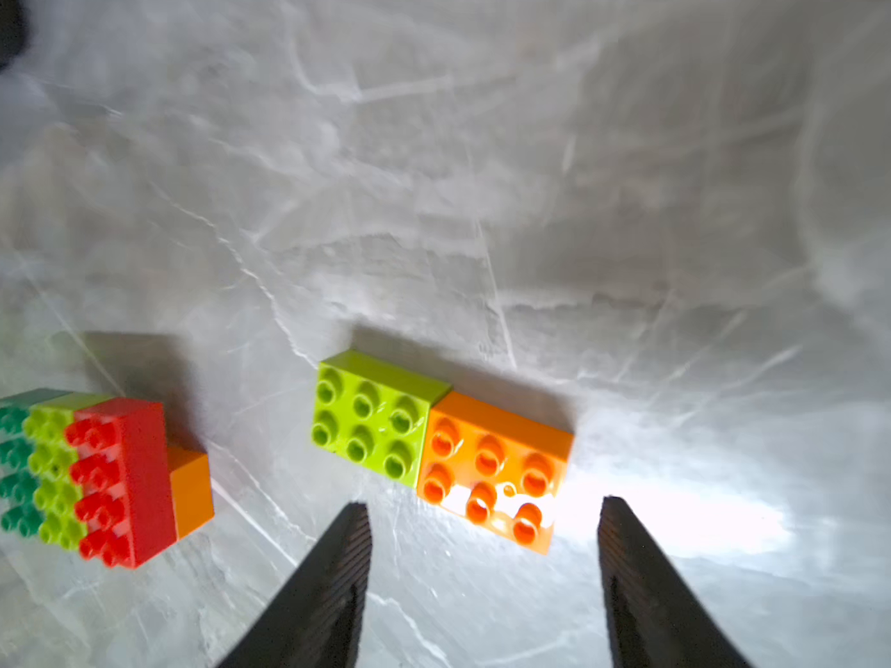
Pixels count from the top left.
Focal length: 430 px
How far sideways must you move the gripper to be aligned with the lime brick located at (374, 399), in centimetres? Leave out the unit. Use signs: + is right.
-3.6
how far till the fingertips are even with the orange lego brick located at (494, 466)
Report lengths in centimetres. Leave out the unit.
3.9
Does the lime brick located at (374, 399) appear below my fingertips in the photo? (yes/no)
No.
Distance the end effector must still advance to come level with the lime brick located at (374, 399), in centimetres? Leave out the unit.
5.8
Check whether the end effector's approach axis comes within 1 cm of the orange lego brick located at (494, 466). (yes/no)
No.
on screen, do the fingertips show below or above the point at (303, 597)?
Above.
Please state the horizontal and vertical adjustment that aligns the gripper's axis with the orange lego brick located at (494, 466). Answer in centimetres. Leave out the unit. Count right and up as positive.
[0.7, -2.6]
